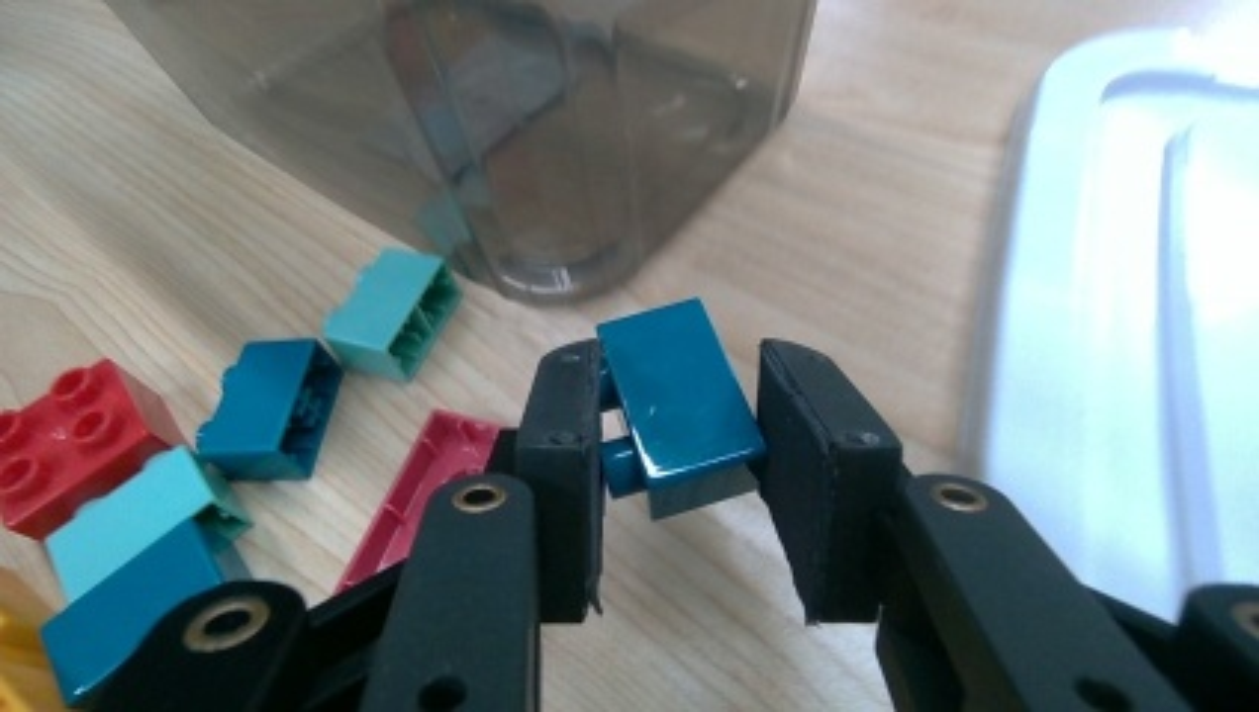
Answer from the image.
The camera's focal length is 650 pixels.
Sweeping the gripper from the image's right edge toward its left edge, which object does it meet first, the dark blue brick at pixel (675,401) or the red brick at pixel (66,437)?
=> The dark blue brick.
In a Cartesian frame with y pointing up over the image, would subtracting the y of the red brick at pixel (66,437) from the y of the teal brick at pixel (396,312) give a positive or negative number?
=> Positive.
If this photo were rotated a quarter turn counterclockwise, would the red brick at pixel (66,437) end up below or above the dark blue brick at pixel (675,401)?
=> Below.
Which of the red brick at pixel (66,437) or the dark blue brick at pixel (675,401) would a ball rolled straight from the camera at constant speed hit first, if aimed at each in turn?
=> The dark blue brick.
If the gripper always grabs whichever remaining object is closest to the camera, would it grab the red brick at pixel (66,437) earlier than the dark blue brick at pixel (675,401)?
=> No.
